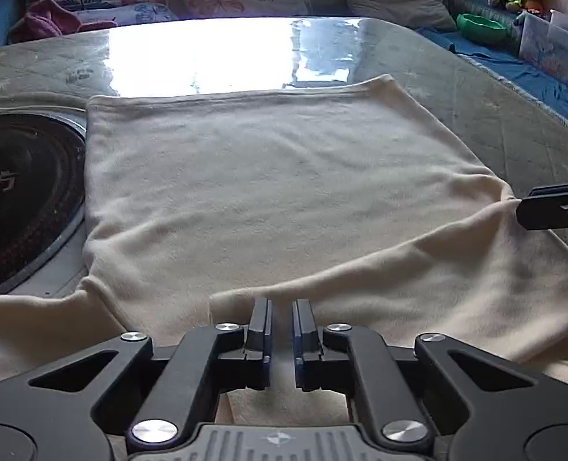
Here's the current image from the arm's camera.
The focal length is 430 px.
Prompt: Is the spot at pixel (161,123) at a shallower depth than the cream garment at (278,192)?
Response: No.

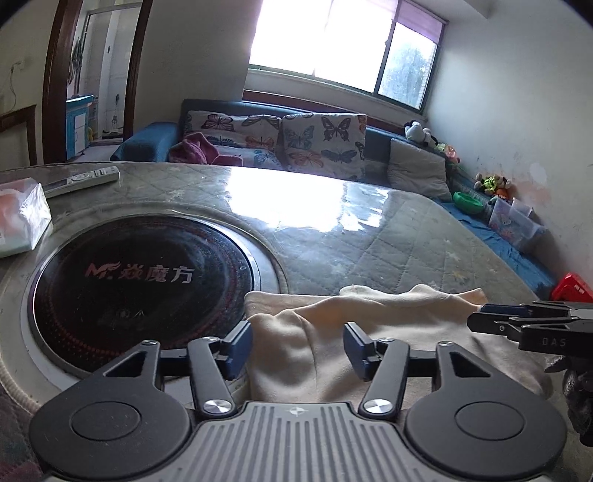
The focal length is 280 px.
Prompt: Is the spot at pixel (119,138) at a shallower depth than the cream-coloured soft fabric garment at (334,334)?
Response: No.

